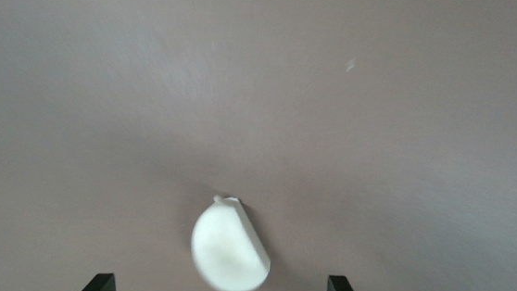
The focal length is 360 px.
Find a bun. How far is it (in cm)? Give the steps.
Pixel: (230, 250)
Edges: (194, 264), (256, 231)
Size in pixels = sqrt((256 - 194)**2 + (264 - 231)**2) = 70 px
Physical size ~ 4.9 cm
Distance = focal length * physical size / size in pixels = 360 * 4.9 / 70 = 25.2 cm
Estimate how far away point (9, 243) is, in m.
0.283
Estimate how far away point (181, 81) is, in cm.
25.9
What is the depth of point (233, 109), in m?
0.257
